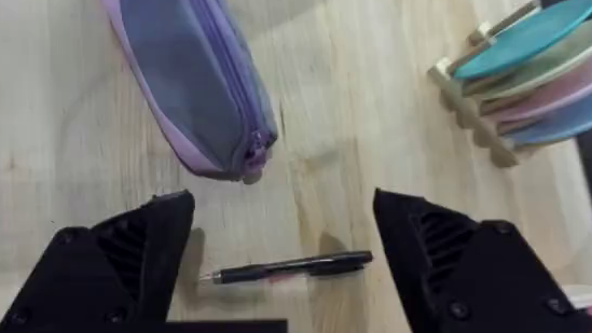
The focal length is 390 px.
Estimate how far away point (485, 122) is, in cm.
37.9
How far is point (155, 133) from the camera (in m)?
0.321
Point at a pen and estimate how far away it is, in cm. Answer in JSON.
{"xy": [293, 266], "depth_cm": 31.9}
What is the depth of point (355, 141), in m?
0.360
